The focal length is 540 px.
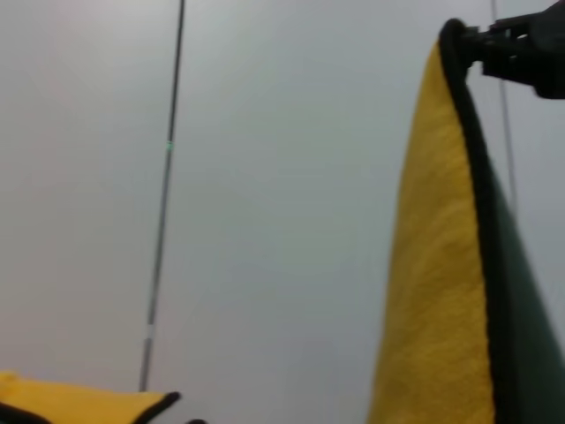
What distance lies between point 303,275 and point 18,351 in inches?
9.67

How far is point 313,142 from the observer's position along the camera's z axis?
21.40 inches

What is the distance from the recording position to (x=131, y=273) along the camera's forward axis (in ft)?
1.522

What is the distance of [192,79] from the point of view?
1.726 ft

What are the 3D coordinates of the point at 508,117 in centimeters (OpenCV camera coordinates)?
(26.7, -11.2, 62.6)

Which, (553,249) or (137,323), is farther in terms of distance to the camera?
(553,249)

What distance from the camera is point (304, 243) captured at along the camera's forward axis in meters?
0.512

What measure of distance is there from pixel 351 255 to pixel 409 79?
0.218 meters

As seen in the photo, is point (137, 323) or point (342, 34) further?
point (342, 34)

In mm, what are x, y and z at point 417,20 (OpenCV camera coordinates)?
(162, -223, 624)

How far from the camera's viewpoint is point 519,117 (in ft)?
2.066

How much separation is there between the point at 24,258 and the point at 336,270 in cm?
27.3

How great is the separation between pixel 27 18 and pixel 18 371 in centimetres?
31.2

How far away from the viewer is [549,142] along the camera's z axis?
0.632 meters

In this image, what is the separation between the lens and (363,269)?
0.521 m

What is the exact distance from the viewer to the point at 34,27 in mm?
498

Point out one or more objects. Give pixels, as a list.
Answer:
- towel [433, 265]
